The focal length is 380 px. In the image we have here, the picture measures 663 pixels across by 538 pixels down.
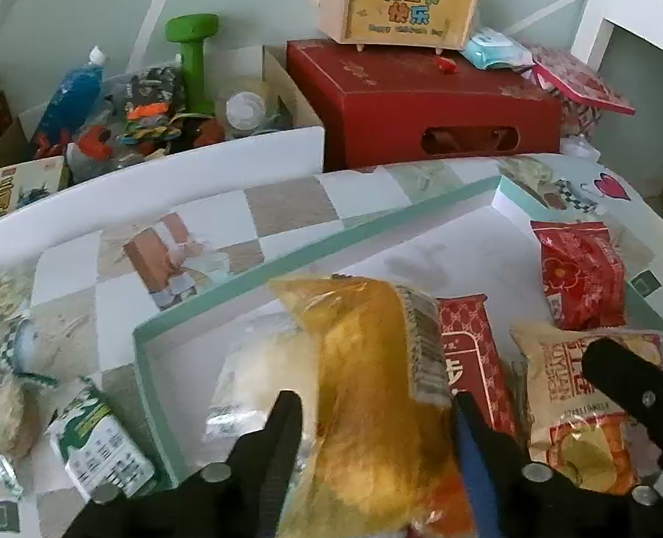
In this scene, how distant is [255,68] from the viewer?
1.715 feet

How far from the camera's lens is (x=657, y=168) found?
42.66 inches

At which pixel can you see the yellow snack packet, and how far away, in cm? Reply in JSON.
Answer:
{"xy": [375, 405], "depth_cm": 9.9}

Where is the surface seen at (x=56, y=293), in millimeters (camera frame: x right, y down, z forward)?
(-203, 12, 228)

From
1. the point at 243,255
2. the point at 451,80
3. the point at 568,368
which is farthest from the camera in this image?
the point at 451,80

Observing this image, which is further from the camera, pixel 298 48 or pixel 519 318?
pixel 298 48

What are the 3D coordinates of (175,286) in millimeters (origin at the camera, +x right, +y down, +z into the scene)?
(-103, 10, 238)

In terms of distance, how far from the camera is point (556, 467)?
12.2cm

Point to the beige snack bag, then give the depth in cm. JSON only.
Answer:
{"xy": [574, 411], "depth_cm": 13.1}

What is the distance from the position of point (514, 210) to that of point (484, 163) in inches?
3.31

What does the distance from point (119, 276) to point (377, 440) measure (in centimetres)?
22.1

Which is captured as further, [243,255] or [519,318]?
[243,255]

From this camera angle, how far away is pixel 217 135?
0.402m

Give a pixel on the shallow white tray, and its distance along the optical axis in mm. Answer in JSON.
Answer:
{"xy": [375, 234], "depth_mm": 250}

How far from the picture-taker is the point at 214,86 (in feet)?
1.681

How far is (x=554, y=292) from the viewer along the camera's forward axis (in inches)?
8.90

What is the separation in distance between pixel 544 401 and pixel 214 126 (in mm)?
422

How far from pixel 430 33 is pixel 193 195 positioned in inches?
16.17

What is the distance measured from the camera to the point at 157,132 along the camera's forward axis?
0.400 m

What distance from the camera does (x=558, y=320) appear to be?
0.217 m
